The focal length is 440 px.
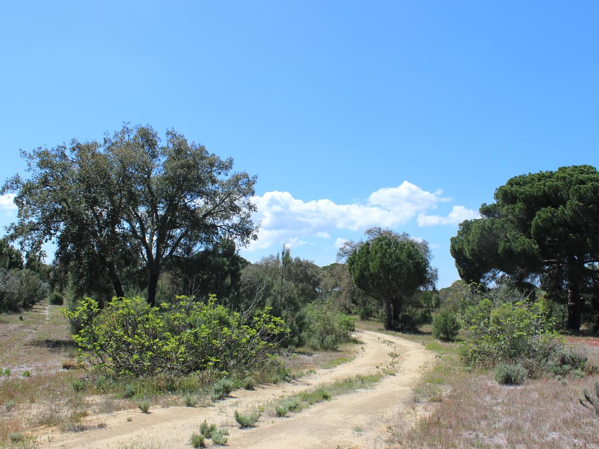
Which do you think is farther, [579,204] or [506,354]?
[579,204]

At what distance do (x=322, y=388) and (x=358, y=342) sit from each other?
1583 cm

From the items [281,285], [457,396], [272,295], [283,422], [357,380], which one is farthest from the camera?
[281,285]

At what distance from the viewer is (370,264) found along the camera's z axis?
3659 cm

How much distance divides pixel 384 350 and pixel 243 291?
326 inches

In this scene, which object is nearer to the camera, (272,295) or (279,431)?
(279,431)

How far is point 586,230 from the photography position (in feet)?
92.3

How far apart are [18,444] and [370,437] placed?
17.0ft

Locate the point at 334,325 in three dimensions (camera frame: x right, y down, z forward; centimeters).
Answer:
(211, 606, 2607)

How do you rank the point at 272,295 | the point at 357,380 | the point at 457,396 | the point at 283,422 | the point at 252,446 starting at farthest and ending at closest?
the point at 272,295
the point at 357,380
the point at 457,396
the point at 283,422
the point at 252,446

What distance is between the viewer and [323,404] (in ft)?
31.2

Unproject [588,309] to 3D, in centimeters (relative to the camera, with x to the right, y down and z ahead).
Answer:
(2329, 685, 3477)

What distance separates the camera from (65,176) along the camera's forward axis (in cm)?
2197

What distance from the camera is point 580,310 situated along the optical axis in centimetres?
3268

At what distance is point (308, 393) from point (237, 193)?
1642cm

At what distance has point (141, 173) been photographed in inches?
913

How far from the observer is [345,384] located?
39.5 feet

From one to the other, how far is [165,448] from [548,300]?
34.4 meters

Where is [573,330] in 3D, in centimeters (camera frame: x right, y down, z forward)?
(1933, 749, 3048)

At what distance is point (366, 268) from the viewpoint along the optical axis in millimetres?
37568

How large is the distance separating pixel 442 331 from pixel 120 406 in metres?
23.9

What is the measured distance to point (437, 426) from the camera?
23.2ft

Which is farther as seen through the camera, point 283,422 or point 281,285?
point 281,285
